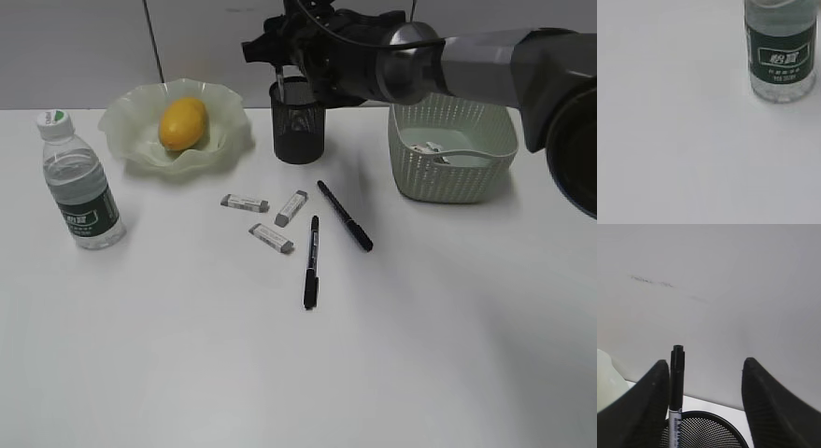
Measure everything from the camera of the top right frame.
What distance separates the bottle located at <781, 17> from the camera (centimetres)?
about 41.3 cm
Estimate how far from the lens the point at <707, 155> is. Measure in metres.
about 0.447 m
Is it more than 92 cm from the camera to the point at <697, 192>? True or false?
false
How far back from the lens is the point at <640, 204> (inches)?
about 16.6 in
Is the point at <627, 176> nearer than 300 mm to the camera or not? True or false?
false
